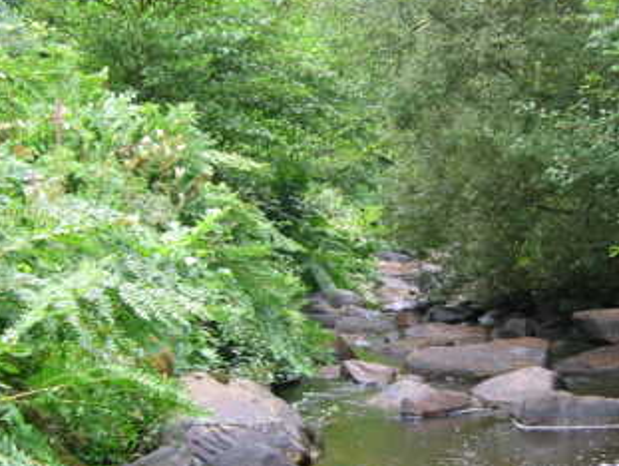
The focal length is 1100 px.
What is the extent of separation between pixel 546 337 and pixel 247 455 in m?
9.19

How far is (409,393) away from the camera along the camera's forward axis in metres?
11.0

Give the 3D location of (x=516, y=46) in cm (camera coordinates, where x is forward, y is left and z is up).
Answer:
(1392, -265, 238)

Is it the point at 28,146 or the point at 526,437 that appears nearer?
the point at 28,146

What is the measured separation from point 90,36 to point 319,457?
4547 mm

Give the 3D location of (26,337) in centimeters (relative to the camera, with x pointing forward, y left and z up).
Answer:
(373, 91, -34)

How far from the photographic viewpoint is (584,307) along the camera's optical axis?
16.1m

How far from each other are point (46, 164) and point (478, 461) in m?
5.02

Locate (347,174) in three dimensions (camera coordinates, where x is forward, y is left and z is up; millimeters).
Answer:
(12532, -433, 665)

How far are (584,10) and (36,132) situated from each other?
9327 millimetres

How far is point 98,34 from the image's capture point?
416 inches

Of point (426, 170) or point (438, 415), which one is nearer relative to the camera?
point (438, 415)

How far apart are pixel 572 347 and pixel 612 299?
1.55 metres

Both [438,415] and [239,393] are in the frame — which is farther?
[438,415]

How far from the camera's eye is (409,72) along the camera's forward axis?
48.8 ft

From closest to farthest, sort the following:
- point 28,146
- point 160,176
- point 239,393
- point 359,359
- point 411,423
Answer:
point 28,146 < point 160,176 < point 239,393 < point 411,423 < point 359,359

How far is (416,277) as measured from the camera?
64.5 feet

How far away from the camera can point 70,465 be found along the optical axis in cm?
452

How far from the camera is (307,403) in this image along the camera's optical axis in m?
11.1

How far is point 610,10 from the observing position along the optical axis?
27.1 ft

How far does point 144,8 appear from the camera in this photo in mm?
11167

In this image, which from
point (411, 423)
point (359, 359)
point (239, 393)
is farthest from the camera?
point (359, 359)

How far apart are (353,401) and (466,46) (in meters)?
5.37
